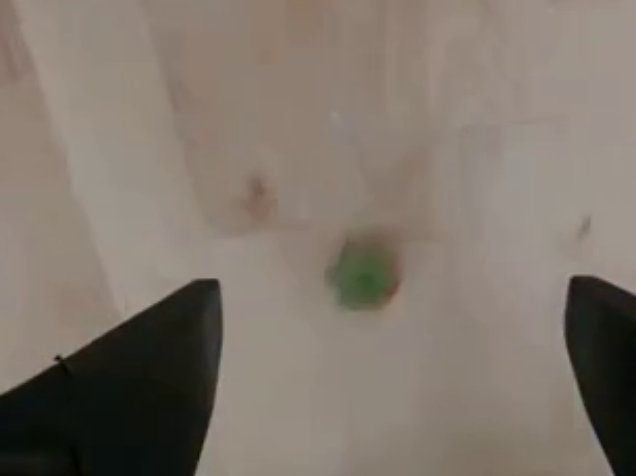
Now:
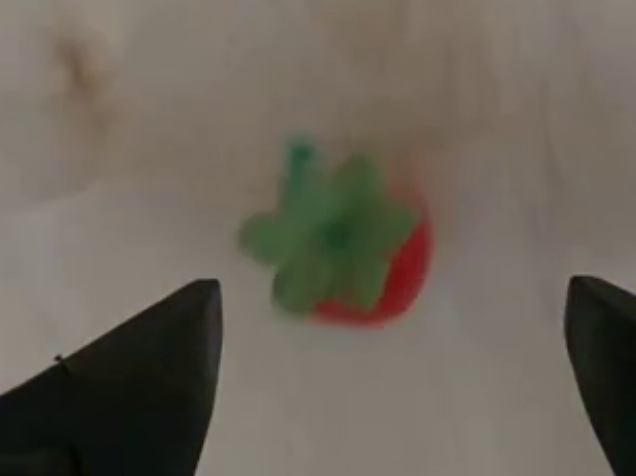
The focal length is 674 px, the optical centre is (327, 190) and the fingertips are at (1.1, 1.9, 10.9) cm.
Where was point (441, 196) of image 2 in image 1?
[409, 266]
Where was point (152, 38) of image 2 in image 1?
[298, 185]
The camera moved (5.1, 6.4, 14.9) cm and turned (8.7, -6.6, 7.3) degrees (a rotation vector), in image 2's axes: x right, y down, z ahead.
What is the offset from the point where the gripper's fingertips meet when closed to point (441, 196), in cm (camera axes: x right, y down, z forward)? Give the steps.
Same point in image 1: (409, 266)
Lens distortion: small
With the camera's turn undone = (409, 266) rotated by (-8.7, 6.6, -7.3) degrees = (509, 358)
Parallax in y = 358 - 196 = 162 px
Pixels from centre = 358 - 190 = 168 px
Depth = (focal length * move down - pixels from centre * move ahead) / parallax = (674 * 6.4 - 168 * 14.9) / 162 = (4313.6 - 2503.2) / 162 = 1810.4 / 162 = 11.2 cm
Right of the camera = (x - centre x) * depth / focal length = (441 - 327) * 11.2 / 674 = 1.9 cm
Down from the camera = (y - centre y) * depth / focal length = (196 - 190) * 11.2 / 674 = 0.1 cm
From the fingertips = (right, down, depth) - fingertips = (1.9, 0.1, 11.2) - (1.1, 1.9, 10.9) = (0.8, -1.8, 0.3) cm
Between the fingers? maybe
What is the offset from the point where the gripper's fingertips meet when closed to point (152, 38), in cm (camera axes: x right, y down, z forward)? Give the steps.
Same point in image 1: (298, 185)
Lens distortion: small
With the camera's turn undone = (298, 185) rotated by (-8.7, 6.6, -7.3) degrees = (382, 287)
Parallax in y = 287 - 38 = 249 px
Pixels from centre = 287 - 190 = 97 px
Depth = (focal length * move down - pixels from centre * move ahead) / parallax = (674 * 6.4 - 97 * 14.9) / 249 = (4313.6 - 1445.3) / 249 = 2868.3 / 249 = 11.5 cm
Right of the camera = (x - centre x) * depth / focal length = (152 - 327) * 11.5 / 674 = -3.0 cm
Down from the camera = (y - centre y) * depth / focal length = (38 - 190) * 11.5 / 674 = -2.6 cm
From the fingertips = (right, down, depth) - fingertips = (-3.0, -2.6, 11.5) - (1.1, 1.9, 10.9) = (-4.1, -4.5, 0.6) cm
Between the fingers? no
